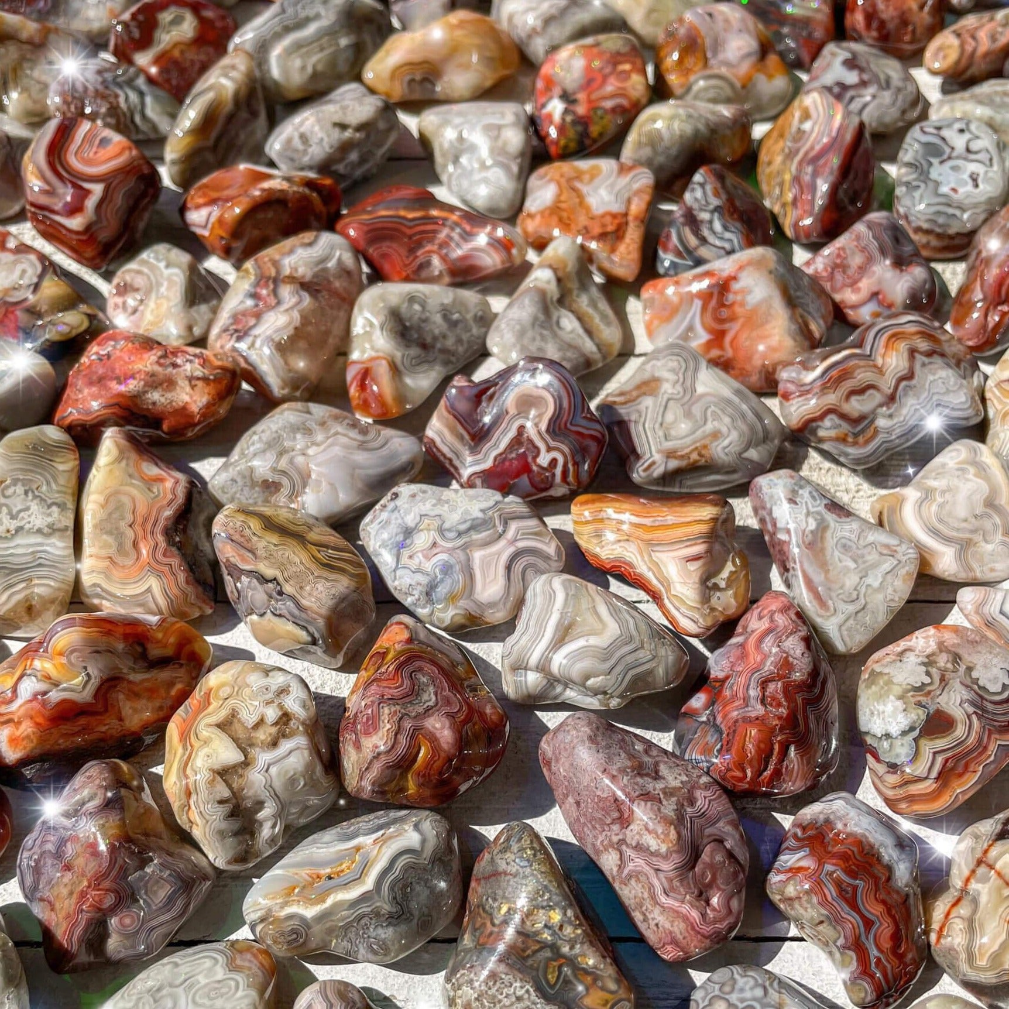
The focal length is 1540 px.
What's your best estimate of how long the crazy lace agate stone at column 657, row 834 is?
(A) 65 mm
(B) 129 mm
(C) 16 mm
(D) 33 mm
D

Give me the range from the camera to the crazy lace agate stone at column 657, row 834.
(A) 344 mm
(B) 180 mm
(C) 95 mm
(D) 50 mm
B

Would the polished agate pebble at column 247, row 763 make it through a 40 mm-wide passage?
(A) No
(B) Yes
B

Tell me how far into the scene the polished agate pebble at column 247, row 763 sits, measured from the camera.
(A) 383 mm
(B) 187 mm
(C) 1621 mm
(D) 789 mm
B

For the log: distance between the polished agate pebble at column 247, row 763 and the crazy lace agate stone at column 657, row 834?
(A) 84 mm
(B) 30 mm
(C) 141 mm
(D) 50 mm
D

